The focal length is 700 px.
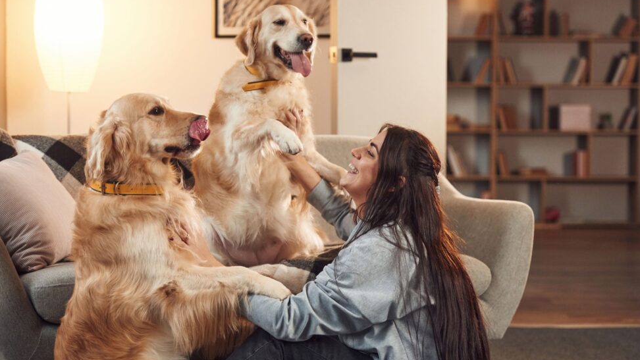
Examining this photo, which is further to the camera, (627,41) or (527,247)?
(627,41)

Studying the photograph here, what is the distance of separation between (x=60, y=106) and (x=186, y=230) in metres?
3.65

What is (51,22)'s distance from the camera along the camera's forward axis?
4318 mm

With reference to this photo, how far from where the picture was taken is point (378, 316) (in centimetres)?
155

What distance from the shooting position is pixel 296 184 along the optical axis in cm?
220

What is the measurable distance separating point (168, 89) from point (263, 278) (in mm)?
3642

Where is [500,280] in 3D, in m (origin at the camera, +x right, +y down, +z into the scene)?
(0.62, 0.35, 2.41)

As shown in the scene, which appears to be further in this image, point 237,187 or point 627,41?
point 627,41

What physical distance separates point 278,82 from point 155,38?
10.6 feet

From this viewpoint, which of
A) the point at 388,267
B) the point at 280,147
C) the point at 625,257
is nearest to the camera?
the point at 388,267

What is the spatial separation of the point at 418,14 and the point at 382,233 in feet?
9.74

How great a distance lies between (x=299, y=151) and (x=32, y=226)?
94 centimetres

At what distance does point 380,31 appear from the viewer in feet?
13.9

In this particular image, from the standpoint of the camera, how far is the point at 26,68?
4.93m

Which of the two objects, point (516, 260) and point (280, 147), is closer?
point (280, 147)

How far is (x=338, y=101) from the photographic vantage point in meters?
4.22

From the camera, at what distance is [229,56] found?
509cm

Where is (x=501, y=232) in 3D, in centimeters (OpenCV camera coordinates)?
(63, 18, 246)

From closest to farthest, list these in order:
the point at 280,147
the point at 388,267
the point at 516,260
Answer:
the point at 388,267, the point at 280,147, the point at 516,260

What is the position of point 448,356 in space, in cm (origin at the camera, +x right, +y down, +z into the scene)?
(29, 40, 159)

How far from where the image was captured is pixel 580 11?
23.2 feet

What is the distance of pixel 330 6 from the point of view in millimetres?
4787

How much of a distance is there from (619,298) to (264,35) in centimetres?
286
